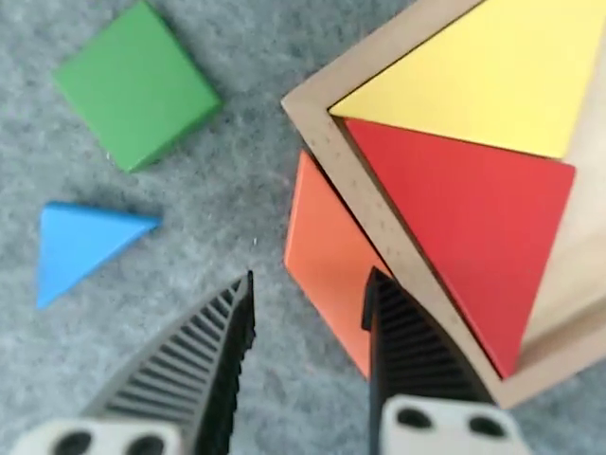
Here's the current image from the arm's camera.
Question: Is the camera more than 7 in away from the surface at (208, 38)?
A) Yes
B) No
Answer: B)

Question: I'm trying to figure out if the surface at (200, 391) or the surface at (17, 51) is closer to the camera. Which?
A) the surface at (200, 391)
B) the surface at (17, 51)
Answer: A)

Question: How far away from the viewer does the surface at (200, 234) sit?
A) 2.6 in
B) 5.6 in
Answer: B)

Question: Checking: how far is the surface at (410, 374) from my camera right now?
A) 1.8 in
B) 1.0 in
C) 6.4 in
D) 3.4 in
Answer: D)

